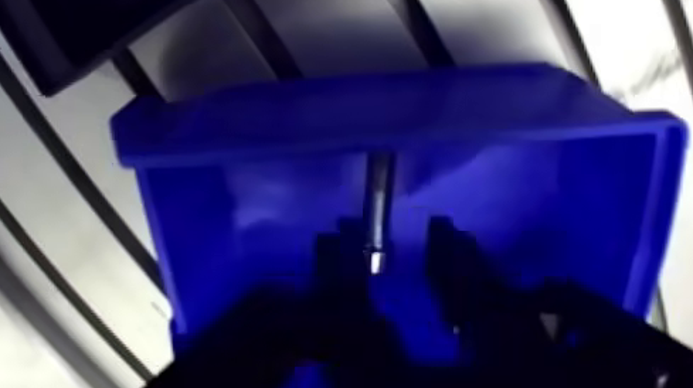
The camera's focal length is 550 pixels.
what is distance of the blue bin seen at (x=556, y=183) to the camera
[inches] Estimated at 8.2 inches.
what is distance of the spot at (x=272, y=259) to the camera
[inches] Estimated at 9.0 inches.
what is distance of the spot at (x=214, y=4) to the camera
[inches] Estimated at 7.2 inches.
